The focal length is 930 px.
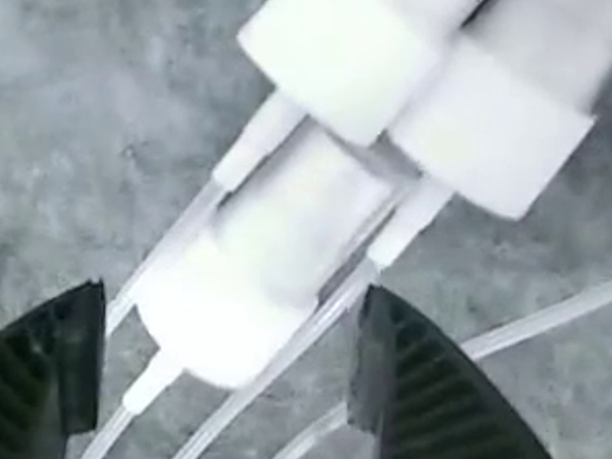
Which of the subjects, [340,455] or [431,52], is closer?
[431,52]

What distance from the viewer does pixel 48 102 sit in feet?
0.440

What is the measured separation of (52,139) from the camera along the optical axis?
137 mm

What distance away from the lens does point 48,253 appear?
0.486 feet

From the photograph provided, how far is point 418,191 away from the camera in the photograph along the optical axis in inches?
5.24

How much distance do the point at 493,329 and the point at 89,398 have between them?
0.236 feet

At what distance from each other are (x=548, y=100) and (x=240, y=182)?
0.140 feet

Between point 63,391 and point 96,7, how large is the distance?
0.173 ft

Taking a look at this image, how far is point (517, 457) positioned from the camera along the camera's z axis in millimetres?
104

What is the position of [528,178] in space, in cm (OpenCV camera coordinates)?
(2.9, -0.7, 12.6)

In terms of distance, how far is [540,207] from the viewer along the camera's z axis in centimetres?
14.9

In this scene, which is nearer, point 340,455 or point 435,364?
point 435,364

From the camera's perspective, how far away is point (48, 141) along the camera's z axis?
13.8cm

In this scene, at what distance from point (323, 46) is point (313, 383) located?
0.068m

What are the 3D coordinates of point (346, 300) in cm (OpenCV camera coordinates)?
(0.7, 1.2, 15.6)

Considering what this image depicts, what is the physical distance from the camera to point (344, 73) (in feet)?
0.401

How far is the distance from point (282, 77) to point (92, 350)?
4.4 centimetres

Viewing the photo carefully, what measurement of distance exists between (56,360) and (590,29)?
0.078m

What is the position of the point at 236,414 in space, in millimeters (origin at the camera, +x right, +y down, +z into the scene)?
(-13, 33, 169)

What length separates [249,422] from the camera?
17.1 centimetres
